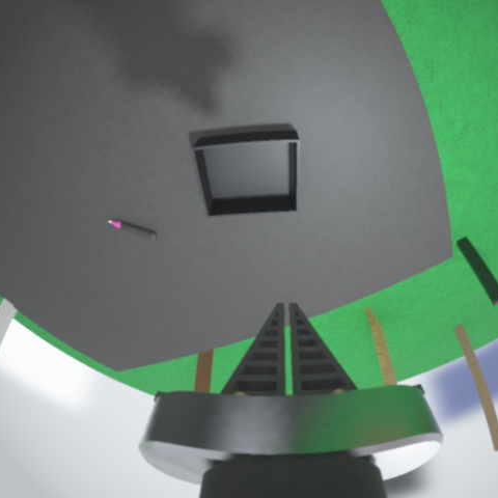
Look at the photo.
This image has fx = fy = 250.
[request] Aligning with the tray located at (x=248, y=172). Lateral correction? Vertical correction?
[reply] 52 millimeters to the left; 66 millimeters up
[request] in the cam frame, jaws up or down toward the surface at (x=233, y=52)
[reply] Up
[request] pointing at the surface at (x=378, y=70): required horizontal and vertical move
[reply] 122 millimeters to the right; 215 millimeters up
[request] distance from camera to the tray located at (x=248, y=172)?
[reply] Approximately 355 millimeters
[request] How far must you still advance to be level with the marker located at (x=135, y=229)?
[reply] Approximately 256 millimeters
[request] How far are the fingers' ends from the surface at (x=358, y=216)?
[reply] Approximately 309 millimeters
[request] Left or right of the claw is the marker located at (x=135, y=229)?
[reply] Left
